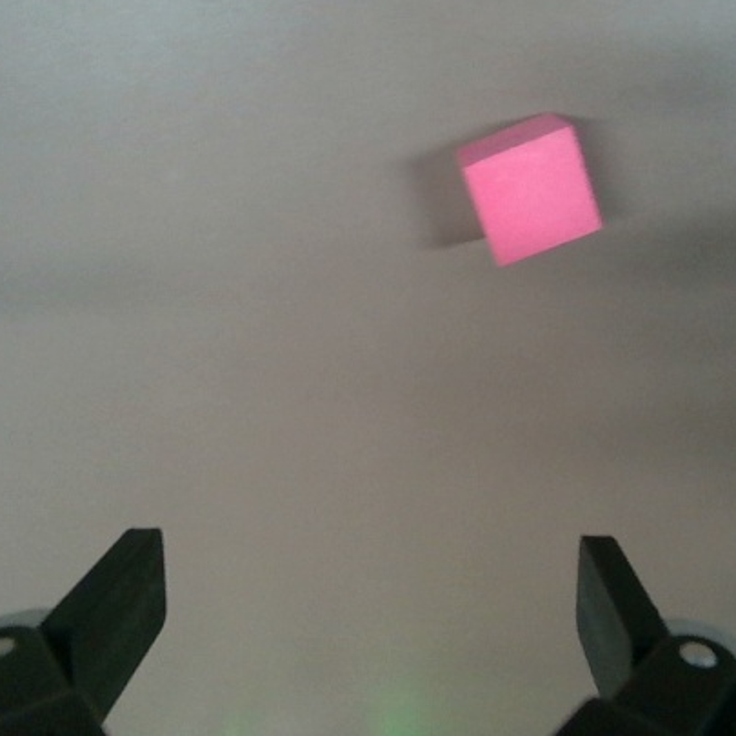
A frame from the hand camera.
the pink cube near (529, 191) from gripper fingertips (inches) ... 10.0
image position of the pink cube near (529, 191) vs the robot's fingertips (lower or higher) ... higher
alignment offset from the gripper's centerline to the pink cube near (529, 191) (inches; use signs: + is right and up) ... [2.8, 4.1]
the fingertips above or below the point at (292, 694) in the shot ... above
